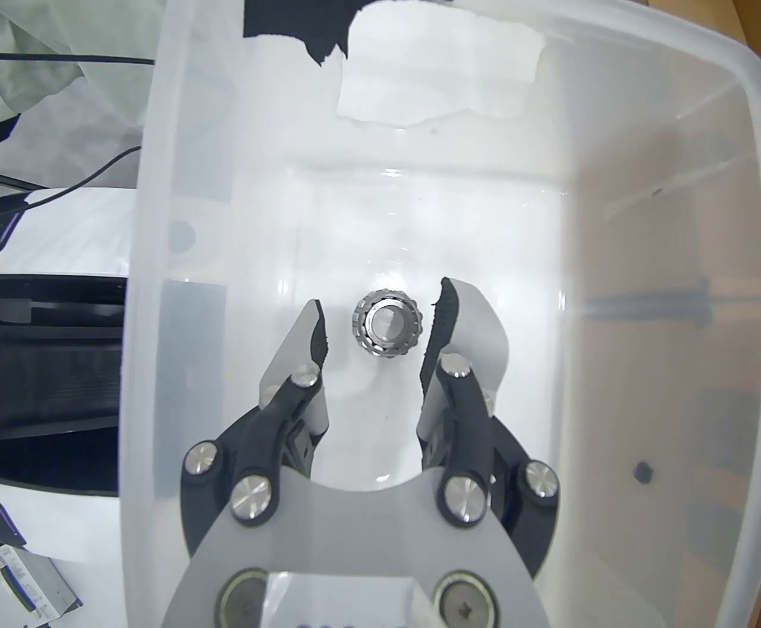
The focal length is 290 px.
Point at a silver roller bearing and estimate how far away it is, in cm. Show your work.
Pixel: (387, 321)
Edges: (352, 323), (421, 323)
Size in pixels = 421 − 352 = 69 px
True size ≈ 3.6 cm
Distance = focal length × true size ÷ size in pixels = 290 × 3.6 ÷ 69 = 15.1 cm
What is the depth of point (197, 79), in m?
0.076
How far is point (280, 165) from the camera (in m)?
0.163
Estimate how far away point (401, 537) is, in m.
0.052
